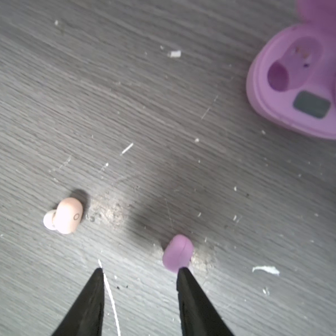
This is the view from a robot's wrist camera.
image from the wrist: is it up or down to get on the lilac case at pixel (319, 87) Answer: up
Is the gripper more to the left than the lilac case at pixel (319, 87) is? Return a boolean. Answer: true
